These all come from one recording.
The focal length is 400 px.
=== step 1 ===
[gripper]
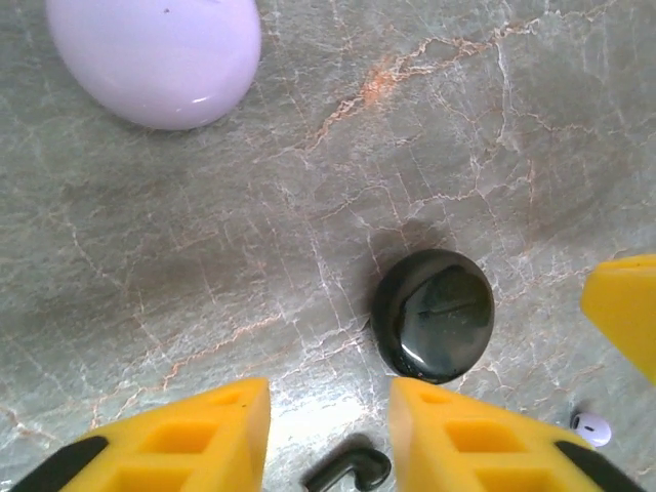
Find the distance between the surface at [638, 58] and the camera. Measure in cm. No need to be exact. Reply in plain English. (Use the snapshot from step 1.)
Looking through the camera, the surface at [638, 58] is about 20 centimeters away.
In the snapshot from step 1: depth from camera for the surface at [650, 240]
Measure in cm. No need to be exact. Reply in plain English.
From where the picture was taken, the surface at [650, 240] is about 22 centimeters away.
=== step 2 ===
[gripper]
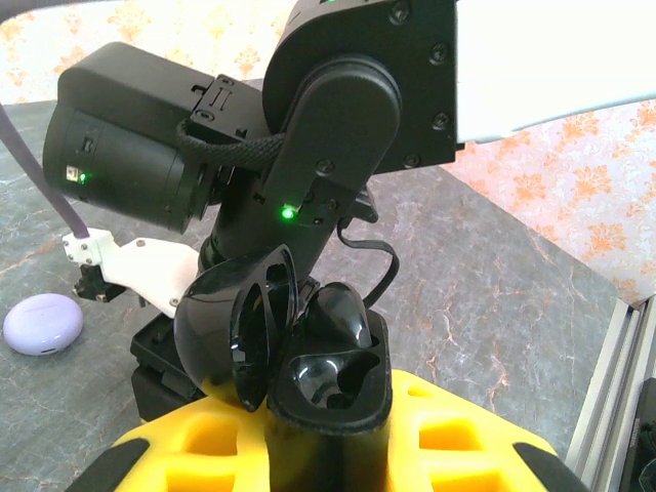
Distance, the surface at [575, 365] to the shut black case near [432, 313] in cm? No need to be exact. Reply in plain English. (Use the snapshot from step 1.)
The Euclidean distance from the surface at [575, 365] to the shut black case near [432, 313] measures 12 centimeters.
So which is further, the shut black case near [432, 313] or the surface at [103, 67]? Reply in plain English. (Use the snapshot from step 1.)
Measured from the camera, the farther of the shut black case near [432, 313] and the surface at [103, 67] is the shut black case near [432, 313].
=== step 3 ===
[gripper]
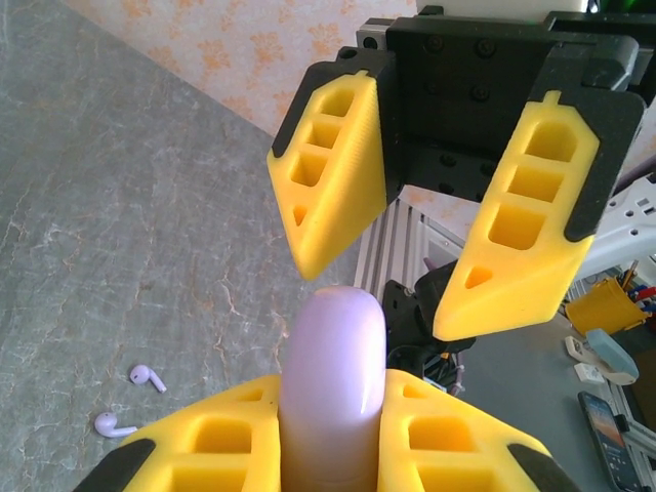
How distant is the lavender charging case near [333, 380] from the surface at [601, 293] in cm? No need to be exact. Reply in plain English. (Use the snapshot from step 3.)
Measured point to point, the surface at [601, 293] and the lavender charging case near [333, 380] are 93 centimeters apart.
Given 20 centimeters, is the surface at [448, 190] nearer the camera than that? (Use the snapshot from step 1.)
yes
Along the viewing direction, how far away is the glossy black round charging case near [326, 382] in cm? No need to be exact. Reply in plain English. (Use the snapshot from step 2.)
The distance between the lens and the glossy black round charging case near [326, 382] is 7 centimeters.
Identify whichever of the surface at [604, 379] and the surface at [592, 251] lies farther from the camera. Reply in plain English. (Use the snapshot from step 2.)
Comparing the surface at [604, 379] with the surface at [592, 251], the object at greater depth is the surface at [592, 251].
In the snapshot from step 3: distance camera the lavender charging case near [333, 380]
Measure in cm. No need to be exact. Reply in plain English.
The camera sees the lavender charging case near [333, 380] at a depth of 7 centimeters.
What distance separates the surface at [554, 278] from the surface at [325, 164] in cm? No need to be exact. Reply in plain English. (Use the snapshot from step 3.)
The surface at [325, 164] lies at a distance from the surface at [554, 278] of about 7 centimeters.
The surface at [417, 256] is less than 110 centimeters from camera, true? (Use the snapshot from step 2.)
yes
